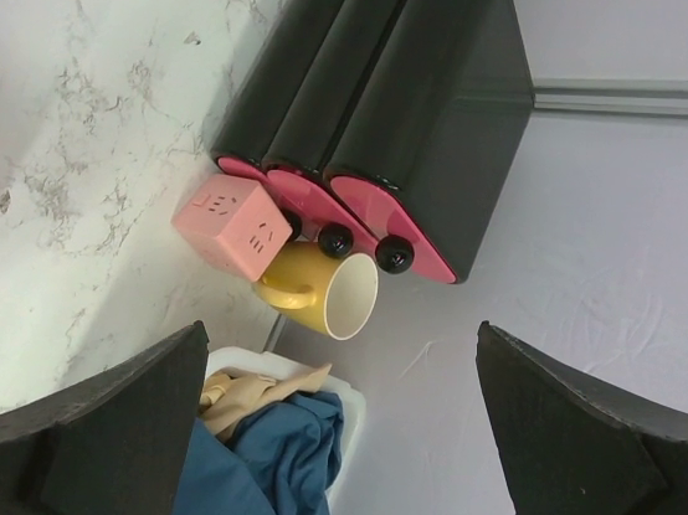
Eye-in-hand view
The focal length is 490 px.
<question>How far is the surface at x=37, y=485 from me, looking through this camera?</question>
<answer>I'd say 6.8 centimeters.</answer>
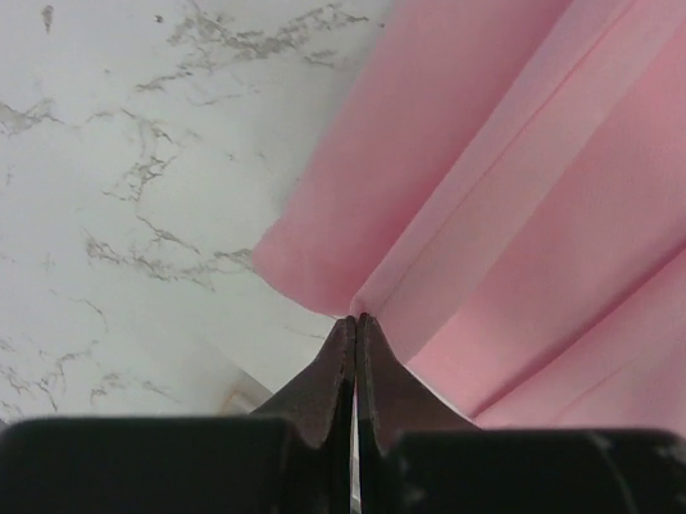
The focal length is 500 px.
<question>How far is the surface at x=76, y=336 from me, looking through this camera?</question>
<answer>I'd say 30.7 centimeters.</answer>
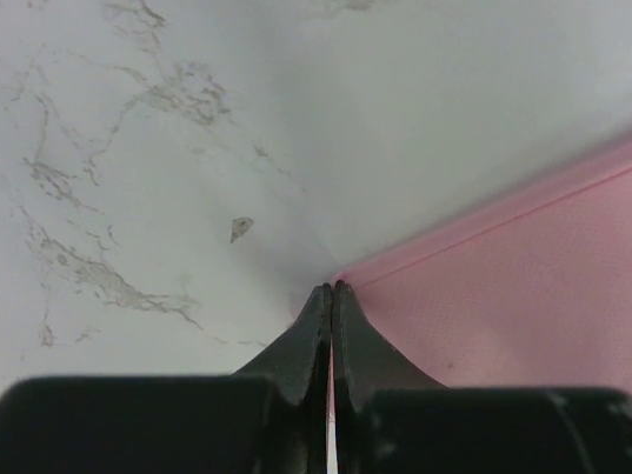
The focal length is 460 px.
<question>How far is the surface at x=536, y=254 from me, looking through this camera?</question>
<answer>I'd say 13.3 centimeters.</answer>
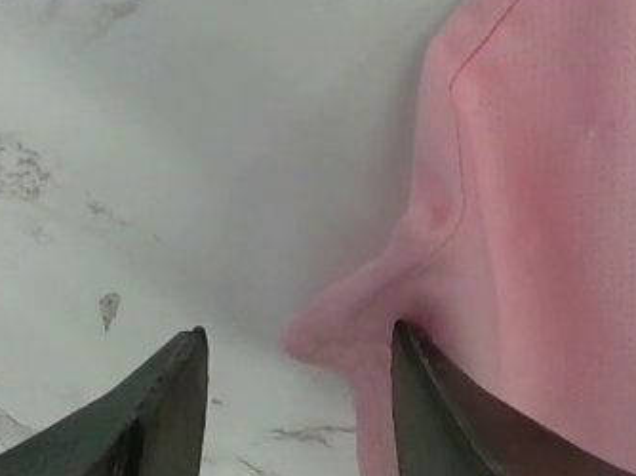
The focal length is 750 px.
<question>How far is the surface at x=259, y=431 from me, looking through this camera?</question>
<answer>I'd say 19.2 centimeters.</answer>
